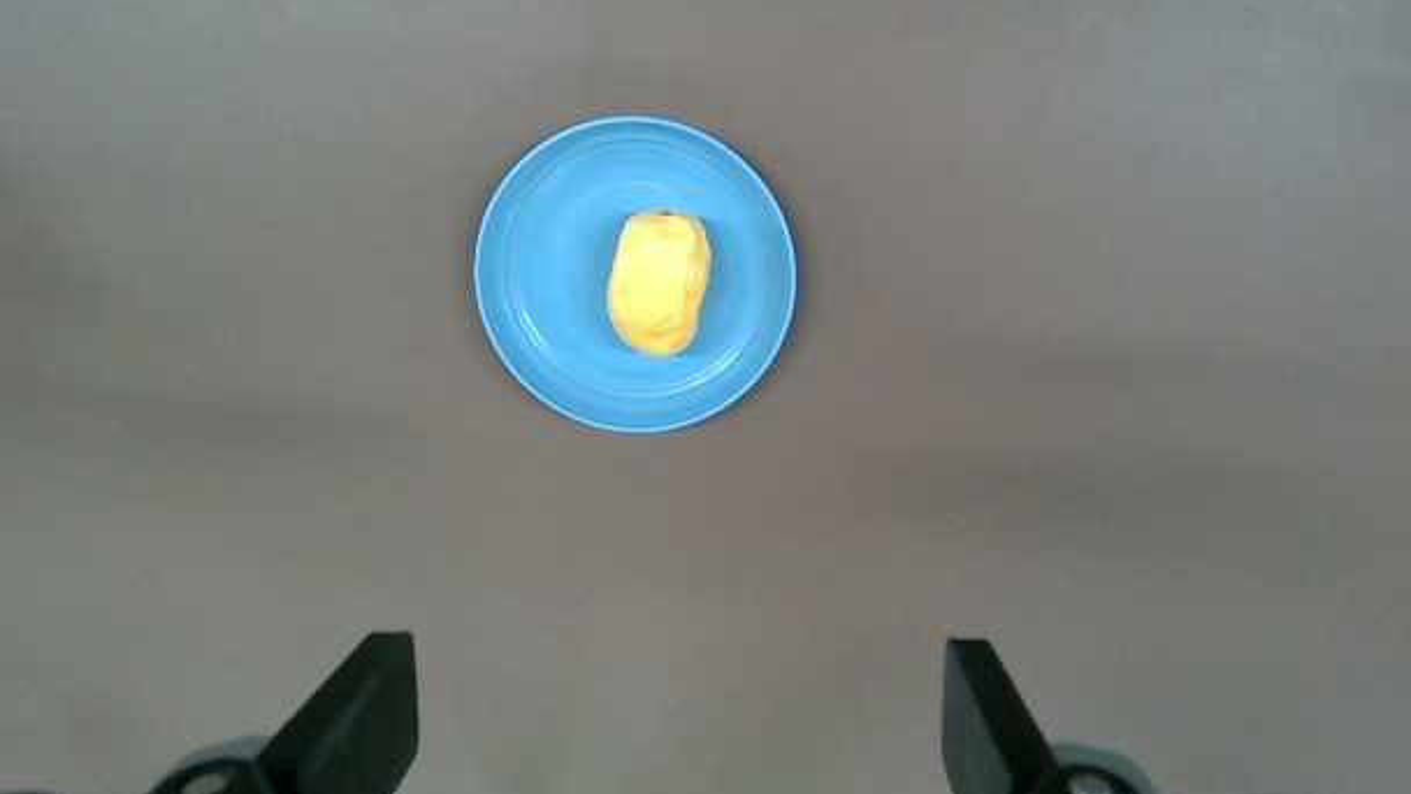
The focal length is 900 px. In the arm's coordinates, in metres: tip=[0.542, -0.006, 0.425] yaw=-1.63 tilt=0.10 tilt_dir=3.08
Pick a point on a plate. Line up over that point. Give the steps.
Plate: at (553, 217)
Spot straight below the gripper: (725, 284)
Error right in the picture: about -0.107 m
Error up in the picture: about 0.044 m
Picture right, in the arm's axes = (cos(yaw), sin(yaw)) = (cos(-1.63), sin(-1.63)) = (-0.059, -0.998)
Picture up, in the arm's axes = (-sin(yaw), cos(yaw)) = (0.998, -0.059)
Move = error right * picture right + error up * picture up = -0.107 * (-0.059, -0.998) + 0.044 * (0.998, -0.059) = (0.050, 0.104) m
New position = tip + move = (0.542, -0.006) + (0.050, 0.104) = (0.592, 0.098) m
Length of the move = sqrt(0.050^2 + 0.104^2) = 0.115 m
Lined up before moving (within 0.02 m)? 0.115 >= 0.02, so no
